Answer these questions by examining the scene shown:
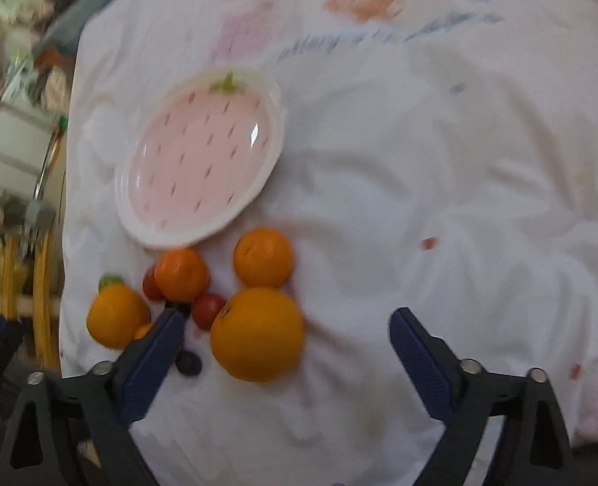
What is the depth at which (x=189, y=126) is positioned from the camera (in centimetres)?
26.5

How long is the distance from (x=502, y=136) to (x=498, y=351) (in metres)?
0.154

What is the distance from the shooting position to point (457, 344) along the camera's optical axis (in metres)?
0.134

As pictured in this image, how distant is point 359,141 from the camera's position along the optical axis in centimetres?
19.4

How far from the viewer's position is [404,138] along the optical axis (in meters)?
0.184

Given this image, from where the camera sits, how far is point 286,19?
0.258 meters

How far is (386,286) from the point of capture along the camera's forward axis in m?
0.165

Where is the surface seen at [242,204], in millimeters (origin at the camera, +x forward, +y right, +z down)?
(200, -42, -29)

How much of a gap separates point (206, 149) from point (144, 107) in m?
0.144

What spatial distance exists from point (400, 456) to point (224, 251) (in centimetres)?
20.1

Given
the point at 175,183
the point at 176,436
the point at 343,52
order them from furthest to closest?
the point at 175,183
the point at 343,52
the point at 176,436

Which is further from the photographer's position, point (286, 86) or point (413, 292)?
point (286, 86)

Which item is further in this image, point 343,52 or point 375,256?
point 343,52

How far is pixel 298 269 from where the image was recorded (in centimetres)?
18.9

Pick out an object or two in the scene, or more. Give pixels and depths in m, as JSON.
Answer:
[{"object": "cherry tomato", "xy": [208, 310], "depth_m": 0.191}]

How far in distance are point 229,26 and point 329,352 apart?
0.415 metres

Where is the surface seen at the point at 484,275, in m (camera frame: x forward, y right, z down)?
(0.141, 0.117, 0.021)

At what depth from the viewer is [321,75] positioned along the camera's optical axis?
0.218 meters
